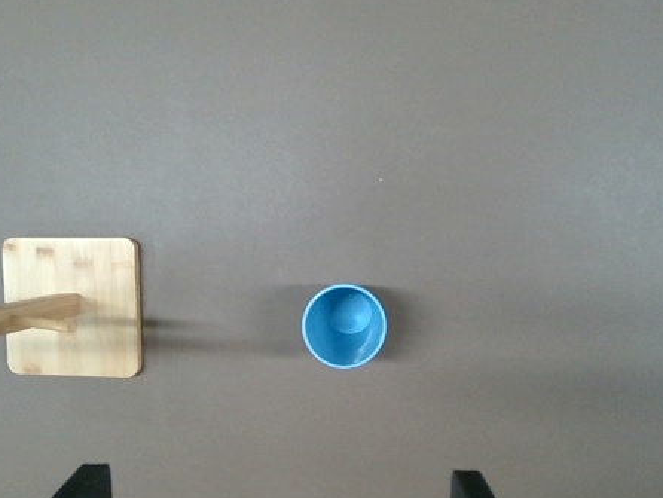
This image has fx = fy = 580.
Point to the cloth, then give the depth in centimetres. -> I'd need a view that shows the cloth, and this one doesn't.
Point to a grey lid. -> I don't see the grey lid anywhere in the frame.
